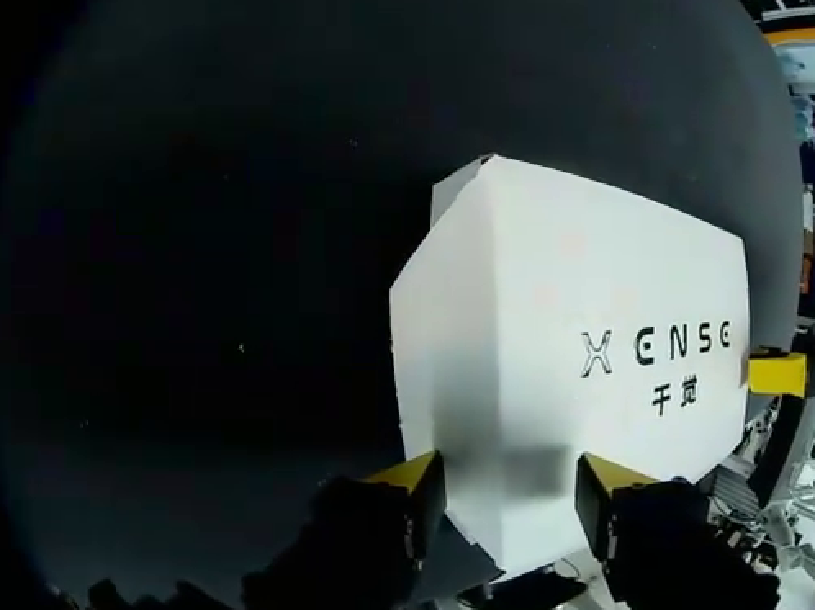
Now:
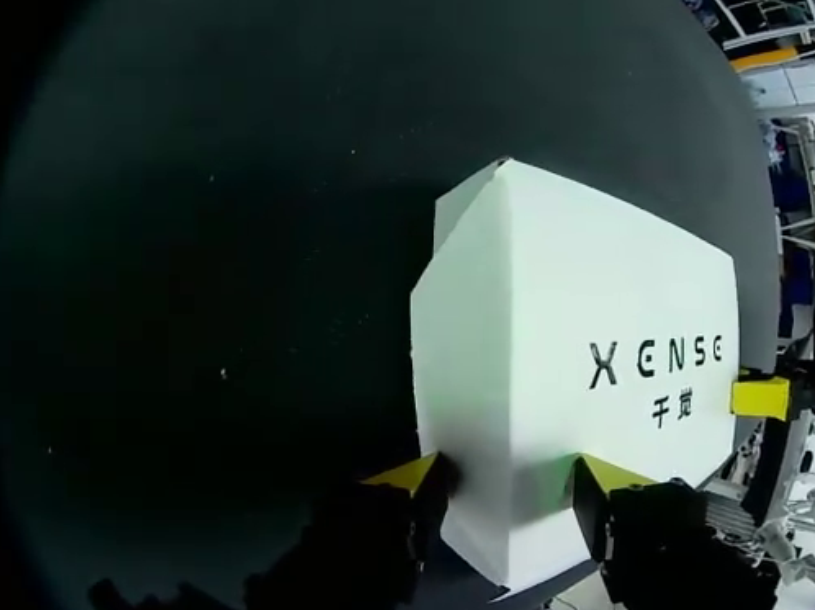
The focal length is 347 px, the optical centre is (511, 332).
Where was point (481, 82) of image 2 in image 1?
[475, 67]
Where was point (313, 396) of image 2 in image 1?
[313, 374]
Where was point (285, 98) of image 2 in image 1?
[276, 103]
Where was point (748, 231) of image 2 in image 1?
[768, 212]
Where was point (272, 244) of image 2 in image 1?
[272, 243]
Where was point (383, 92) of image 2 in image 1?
[372, 87]
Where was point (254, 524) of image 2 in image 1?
[263, 483]
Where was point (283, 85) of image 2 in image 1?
[274, 90]
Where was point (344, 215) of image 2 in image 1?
[336, 212]
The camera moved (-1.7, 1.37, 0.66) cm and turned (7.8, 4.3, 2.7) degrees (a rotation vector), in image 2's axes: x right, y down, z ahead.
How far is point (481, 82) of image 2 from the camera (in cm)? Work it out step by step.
In image 1: (475, 67)
Lens distortion: too large to triangulate
Estimated depth ~ 12.6 cm
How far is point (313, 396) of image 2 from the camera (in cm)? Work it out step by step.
In image 1: (313, 374)
Lens distortion: too large to triangulate
Estimated depth ~ 9.9 cm
